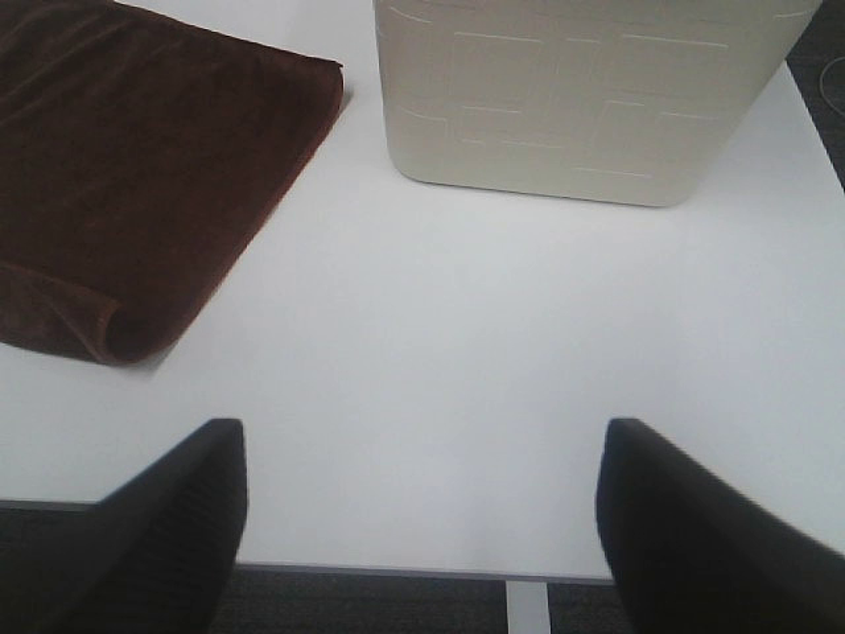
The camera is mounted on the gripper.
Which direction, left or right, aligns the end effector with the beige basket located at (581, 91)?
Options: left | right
right
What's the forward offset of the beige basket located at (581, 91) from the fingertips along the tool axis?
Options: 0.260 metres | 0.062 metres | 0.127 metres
0.260 metres
